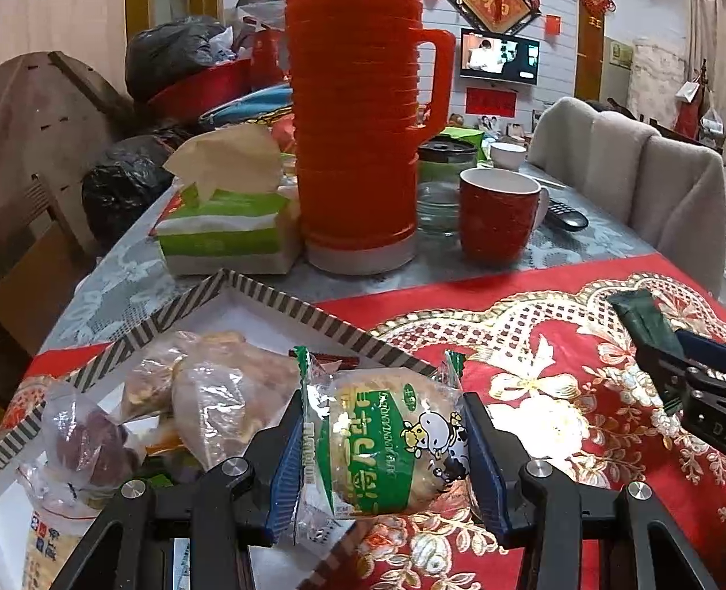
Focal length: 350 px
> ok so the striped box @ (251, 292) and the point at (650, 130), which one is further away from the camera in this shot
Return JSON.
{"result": "point at (650, 130)"}
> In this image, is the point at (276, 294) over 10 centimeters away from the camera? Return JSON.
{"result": true}
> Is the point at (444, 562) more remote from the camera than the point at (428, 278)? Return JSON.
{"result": false}
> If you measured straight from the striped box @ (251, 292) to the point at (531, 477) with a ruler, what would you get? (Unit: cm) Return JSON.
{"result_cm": 25.8}
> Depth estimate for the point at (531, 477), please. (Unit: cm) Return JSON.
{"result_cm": 6.8}
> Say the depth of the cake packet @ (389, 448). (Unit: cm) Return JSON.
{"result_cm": 9.3}
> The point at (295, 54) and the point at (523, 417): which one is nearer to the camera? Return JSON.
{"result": "point at (523, 417)"}
